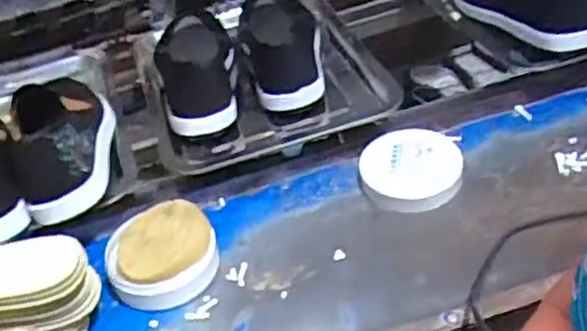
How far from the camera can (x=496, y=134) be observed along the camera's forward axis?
752 mm

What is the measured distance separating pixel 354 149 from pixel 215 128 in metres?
0.155

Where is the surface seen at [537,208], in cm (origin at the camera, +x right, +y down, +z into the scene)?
(23.6, 4.2, 67.2)

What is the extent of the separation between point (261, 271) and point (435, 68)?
1.226 m

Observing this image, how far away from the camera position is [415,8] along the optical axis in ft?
3.497

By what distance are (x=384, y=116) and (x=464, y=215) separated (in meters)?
0.132

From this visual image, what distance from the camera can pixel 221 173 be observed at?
2.399ft

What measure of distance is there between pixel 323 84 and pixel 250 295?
283 millimetres

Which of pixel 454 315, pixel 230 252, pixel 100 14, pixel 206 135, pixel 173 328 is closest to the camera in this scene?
pixel 454 315

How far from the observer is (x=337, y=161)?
75.7cm

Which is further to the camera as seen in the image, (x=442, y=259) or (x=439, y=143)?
(x=439, y=143)

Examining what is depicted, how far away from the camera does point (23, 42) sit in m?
1.246

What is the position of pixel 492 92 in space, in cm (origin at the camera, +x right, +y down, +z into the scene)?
(22.8, -8.3, 79.2)

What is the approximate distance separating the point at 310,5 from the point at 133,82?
0.294 m

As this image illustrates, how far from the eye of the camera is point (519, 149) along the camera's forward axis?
72.9 centimetres

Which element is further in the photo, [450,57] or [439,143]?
[450,57]

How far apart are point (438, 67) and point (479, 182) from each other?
1.109 m

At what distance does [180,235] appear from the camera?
25.77 inches

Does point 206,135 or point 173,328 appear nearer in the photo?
point 173,328

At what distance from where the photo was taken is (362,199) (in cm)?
73.0

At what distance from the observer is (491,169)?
2.374 ft

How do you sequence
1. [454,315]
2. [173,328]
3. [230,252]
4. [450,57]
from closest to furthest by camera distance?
[454,315], [173,328], [230,252], [450,57]

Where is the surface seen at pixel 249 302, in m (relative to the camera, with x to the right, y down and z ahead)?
(-0.041, 0.126, 0.640)
